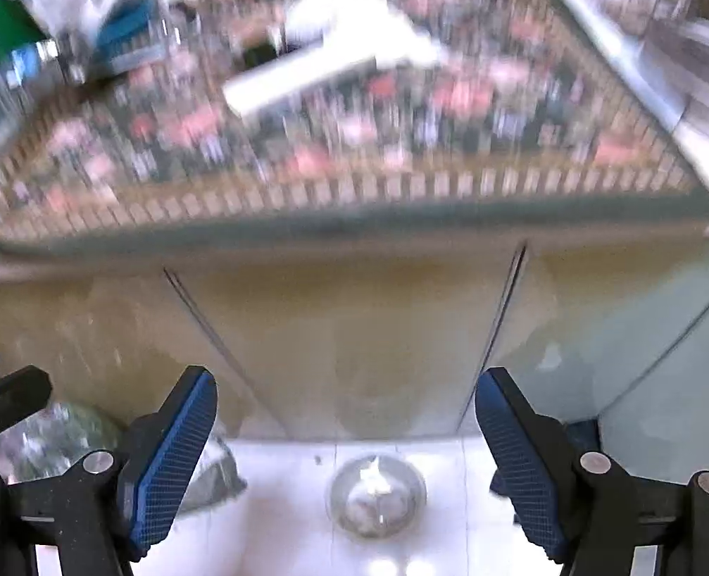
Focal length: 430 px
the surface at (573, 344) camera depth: 509 millimetres
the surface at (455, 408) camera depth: 720 millimetres
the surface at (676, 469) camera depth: 490 millimetres
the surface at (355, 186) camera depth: 304 millimetres
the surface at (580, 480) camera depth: 70 millimetres
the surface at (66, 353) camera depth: 570 millimetres
